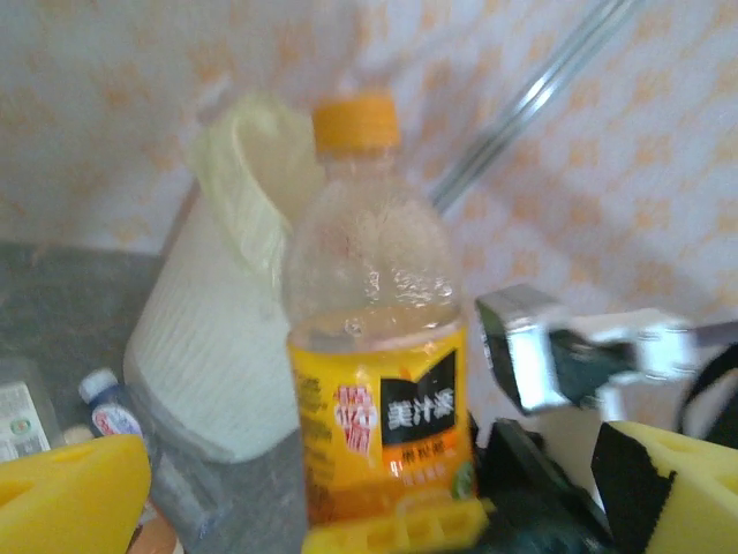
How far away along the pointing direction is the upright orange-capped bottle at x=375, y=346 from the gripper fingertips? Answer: 5.0 cm forward.
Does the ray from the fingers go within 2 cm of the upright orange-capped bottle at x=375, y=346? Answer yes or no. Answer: yes
